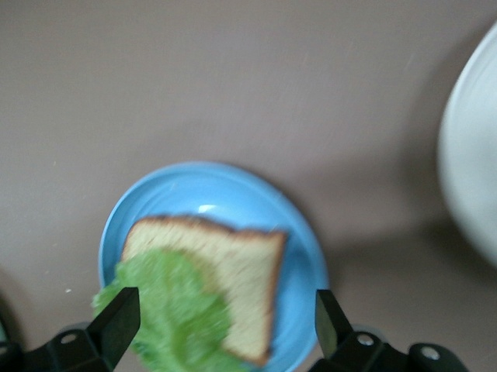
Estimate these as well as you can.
Q1. Starting a slow downward pan at the top of the picture, which would a viewer see before the other: the bread slice at <245, 257> or the lettuce at <182, 333>? Format: JSON
A1. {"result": "the bread slice"}

Q2. Which of the lettuce at <182, 333> or the bread slice at <245, 257> sits with a smaller gap to the image's upper border? Format: JSON
A2. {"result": "the bread slice"}

